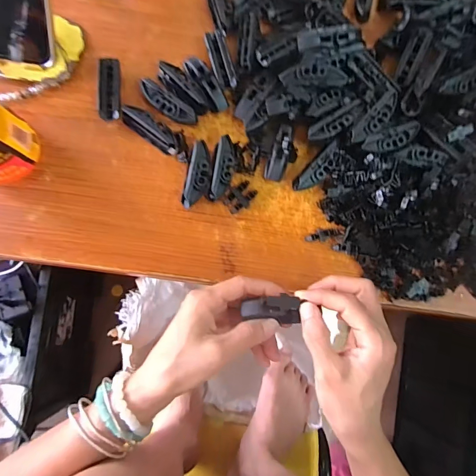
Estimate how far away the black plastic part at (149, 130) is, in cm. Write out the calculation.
Edge pixels: (121, 108), (177, 148)
True size ≈ 7.1 cm
Size in the image = sqrt((177 - 121)^2 + (148 - 108)^2) = 69 px
Focal length ≈ 360 px
Distance from the camera = focal length * true size / size in the image = 360 * 7.1 / 69 = 37.0 cm
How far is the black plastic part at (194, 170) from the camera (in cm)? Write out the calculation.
Edge pixels: (202, 140), (188, 208)
True size ≈ 7.1 cm
Size in the image = sqrt((202 - 188)^2 + (208 - 140)^2) = 69 px
Distance from the camera = focal length * true size / size in the image = 360 * 7.1 / 69 = 37.0 cm
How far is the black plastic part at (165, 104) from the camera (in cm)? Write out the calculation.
Edge pixels: (139, 82), (196, 124)
True size ≈ 7.4 cm
Size in the image = sqrt((196 - 139)^2 + (124 - 82)^2) = 71 px
Distance from the camera = focal length * true size / size in the image = 360 * 7.4 / 71 = 37.5 cm
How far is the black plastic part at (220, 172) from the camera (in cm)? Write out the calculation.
Edge pixels: (227, 135), (217, 200)
True size ≈ 6.8 cm
Size in the image = sqrt((227 - 217)^2 + (200 - 135)^2) = 66 px
Distance from the camera = focal length * true size / size in the image = 360 * 6.8 / 66 = 37.1 cm
